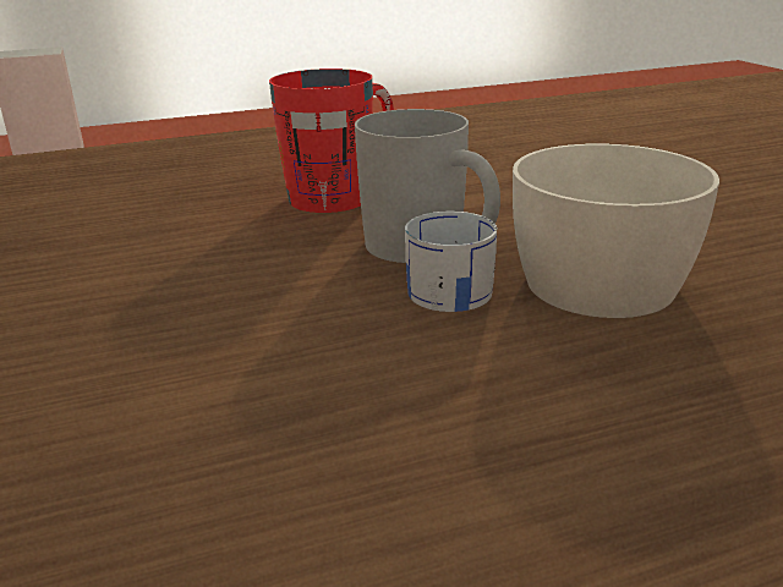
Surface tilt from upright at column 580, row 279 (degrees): 13
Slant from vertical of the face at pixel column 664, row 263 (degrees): 9
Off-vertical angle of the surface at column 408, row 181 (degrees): 2
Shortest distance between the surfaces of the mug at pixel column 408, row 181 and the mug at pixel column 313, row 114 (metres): 0.042
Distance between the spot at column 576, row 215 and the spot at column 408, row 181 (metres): 0.120
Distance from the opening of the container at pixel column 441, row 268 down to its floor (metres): 0.037
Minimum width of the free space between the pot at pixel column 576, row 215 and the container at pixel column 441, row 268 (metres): 0.012
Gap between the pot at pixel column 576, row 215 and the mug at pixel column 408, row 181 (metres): 0.008
